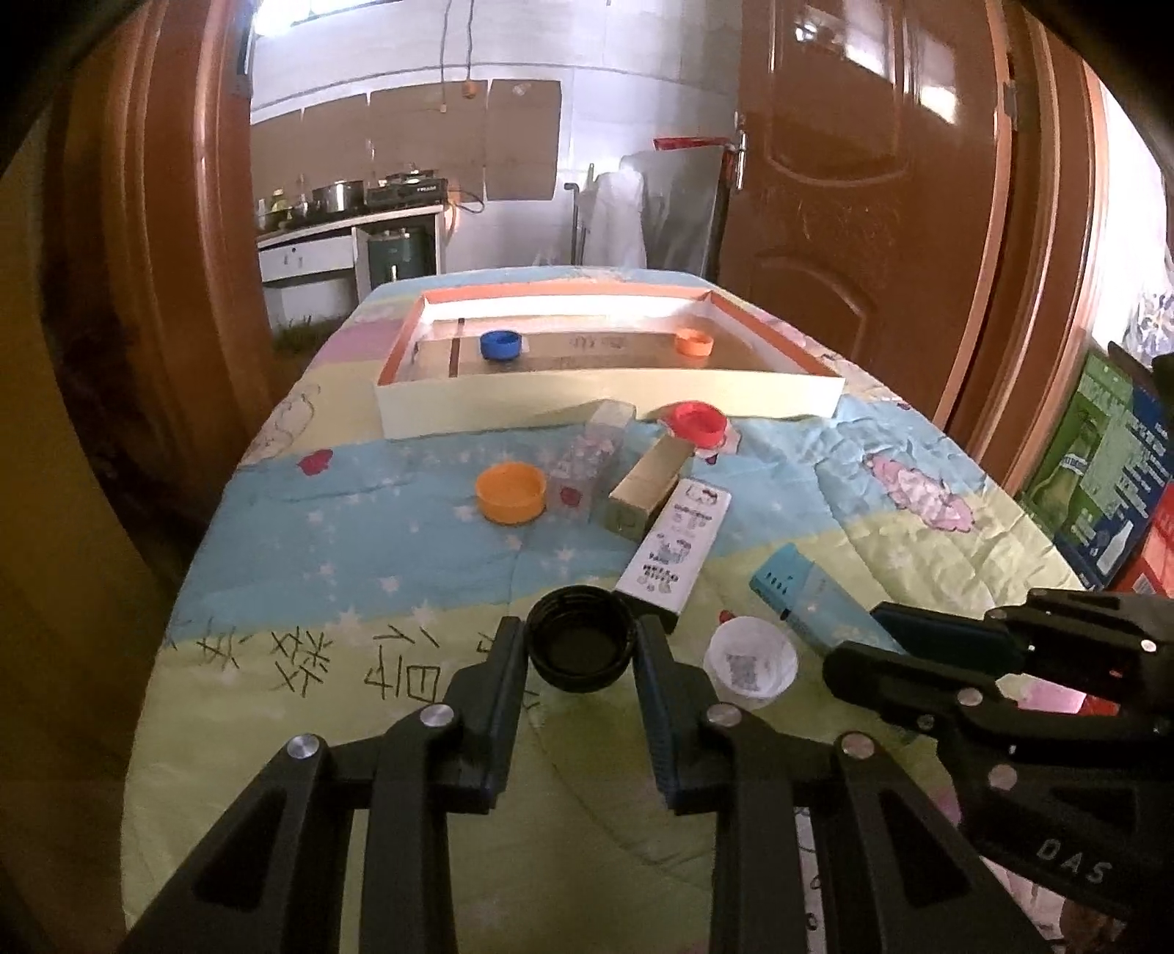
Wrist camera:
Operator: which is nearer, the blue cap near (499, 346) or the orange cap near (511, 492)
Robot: orange cap
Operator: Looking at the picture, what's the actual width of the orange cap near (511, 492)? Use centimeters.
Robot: 2.9
